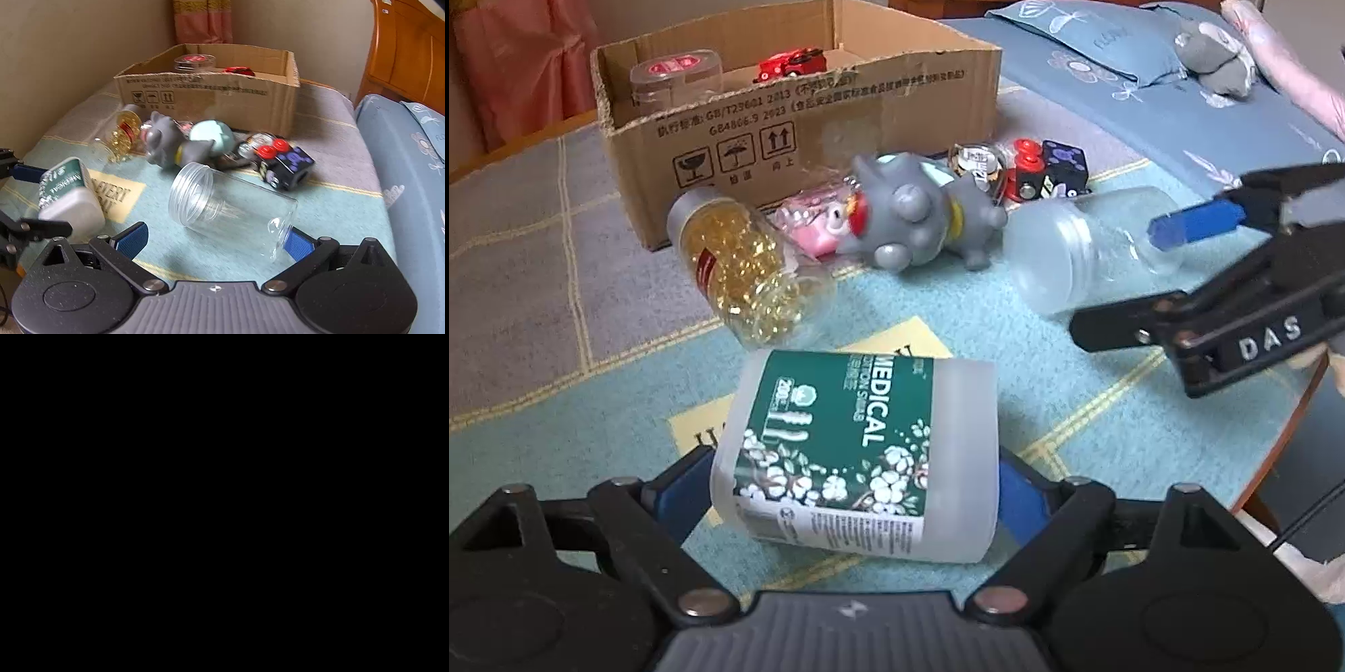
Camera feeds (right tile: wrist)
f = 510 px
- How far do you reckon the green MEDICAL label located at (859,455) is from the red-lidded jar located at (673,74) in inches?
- 12.8 inches
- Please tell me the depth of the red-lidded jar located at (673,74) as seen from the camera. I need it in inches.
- 12.7 inches
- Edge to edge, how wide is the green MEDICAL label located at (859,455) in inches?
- 3.1 inches
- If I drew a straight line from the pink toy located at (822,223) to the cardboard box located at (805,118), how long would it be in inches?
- 2.5 inches
